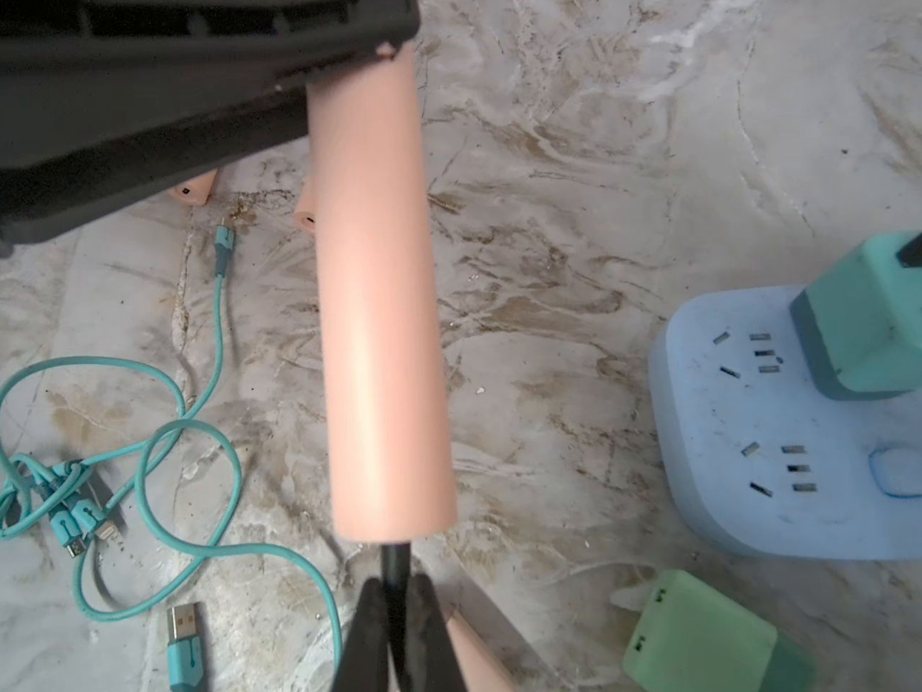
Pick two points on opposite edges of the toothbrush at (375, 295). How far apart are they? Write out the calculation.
Physical size: about 2.4 cm
Endpoints: (320, 300), (435, 290)
Apparent size = sqrt((435 - 320)^2 + (300 - 290)^2) = 115 px
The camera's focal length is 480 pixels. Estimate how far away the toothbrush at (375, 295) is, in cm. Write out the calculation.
Distance = focal length * physical size / apparent size = 480 * 2.4 / 115 = 10.0 cm
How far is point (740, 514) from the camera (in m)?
0.172
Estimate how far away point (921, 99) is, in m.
0.255
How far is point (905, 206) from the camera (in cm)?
23.4
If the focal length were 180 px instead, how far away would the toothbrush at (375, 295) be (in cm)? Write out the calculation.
Distance = focal length * physical size / apparent size = 180 * 2.4 / 115 = 3.8 cm
